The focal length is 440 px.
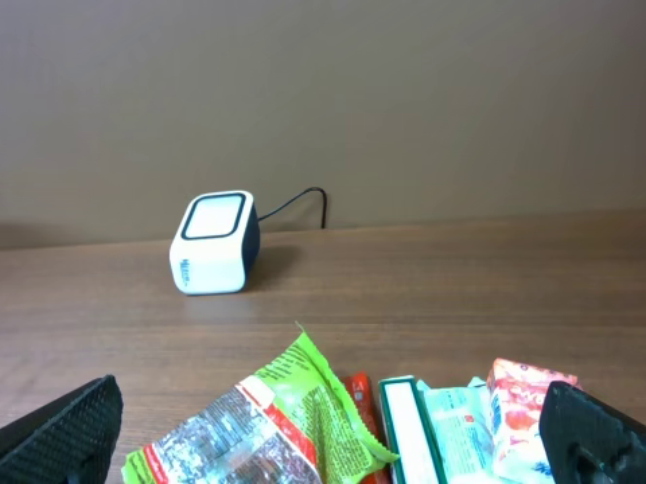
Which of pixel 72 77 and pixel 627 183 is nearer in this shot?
pixel 627 183

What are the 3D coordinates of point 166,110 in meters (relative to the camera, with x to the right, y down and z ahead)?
(-0.217, -0.182, 0.607)

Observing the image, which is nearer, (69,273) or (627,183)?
(627,183)

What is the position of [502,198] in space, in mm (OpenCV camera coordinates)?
(245, -60, 588)

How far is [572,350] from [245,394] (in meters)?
0.263

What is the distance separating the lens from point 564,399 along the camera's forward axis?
0.085 m

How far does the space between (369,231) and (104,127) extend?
1.350ft

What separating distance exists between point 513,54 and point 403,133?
0.513 ft

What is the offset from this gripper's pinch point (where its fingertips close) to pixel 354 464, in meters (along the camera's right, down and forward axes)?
(0.017, 0.093, 0.155)

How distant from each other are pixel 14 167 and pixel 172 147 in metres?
0.280

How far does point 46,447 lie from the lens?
71 millimetres

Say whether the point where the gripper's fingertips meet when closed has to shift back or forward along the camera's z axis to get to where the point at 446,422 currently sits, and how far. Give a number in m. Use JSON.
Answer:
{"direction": "forward", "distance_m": 0.175}

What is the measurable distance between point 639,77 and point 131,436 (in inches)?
25.17

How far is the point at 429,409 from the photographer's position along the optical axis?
0.929ft

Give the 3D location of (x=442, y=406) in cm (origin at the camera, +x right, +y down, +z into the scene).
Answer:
(7.8, 10.8, 28.4)

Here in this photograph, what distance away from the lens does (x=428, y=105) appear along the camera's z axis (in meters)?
0.547

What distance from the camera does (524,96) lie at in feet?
1.717

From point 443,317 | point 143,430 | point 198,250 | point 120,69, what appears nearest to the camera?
point 143,430

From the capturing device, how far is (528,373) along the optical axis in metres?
0.266

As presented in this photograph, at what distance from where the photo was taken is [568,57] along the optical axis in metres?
0.496

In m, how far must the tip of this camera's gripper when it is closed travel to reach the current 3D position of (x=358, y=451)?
0.182

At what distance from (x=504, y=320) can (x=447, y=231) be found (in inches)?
7.81

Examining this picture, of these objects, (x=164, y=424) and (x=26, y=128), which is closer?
(x=164, y=424)

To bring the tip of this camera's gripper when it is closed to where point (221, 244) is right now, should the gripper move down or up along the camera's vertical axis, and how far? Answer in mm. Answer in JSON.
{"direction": "up", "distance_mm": 32}

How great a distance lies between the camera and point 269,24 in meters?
0.533

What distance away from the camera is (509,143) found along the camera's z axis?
55.3 cm

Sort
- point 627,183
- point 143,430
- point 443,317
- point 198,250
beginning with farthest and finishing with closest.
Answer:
1. point 627,183
2. point 198,250
3. point 443,317
4. point 143,430
